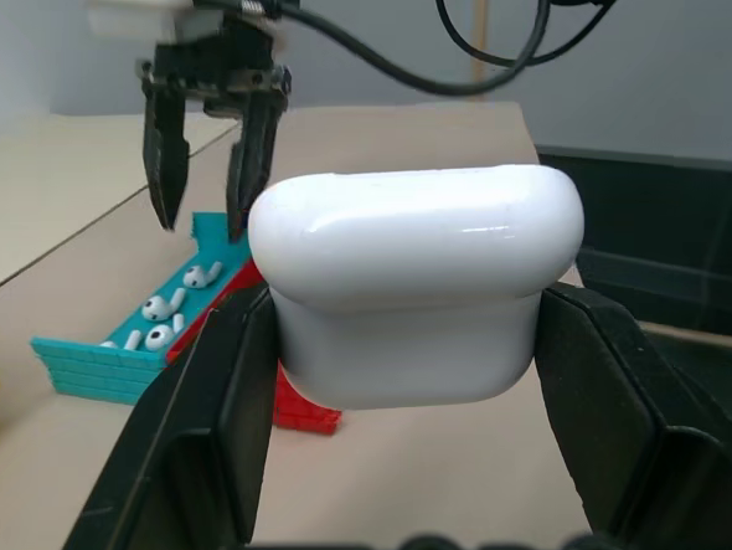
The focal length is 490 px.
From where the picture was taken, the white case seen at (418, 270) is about 0.072 meters away.
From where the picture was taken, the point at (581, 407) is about 0.076 meters away.
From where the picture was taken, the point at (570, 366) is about 0.080 meters away.
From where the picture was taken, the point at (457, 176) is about 0.076 meters away.
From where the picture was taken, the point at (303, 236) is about 0.071 meters away.
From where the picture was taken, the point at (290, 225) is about 0.071 meters away.
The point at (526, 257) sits 0.072 meters from the camera.
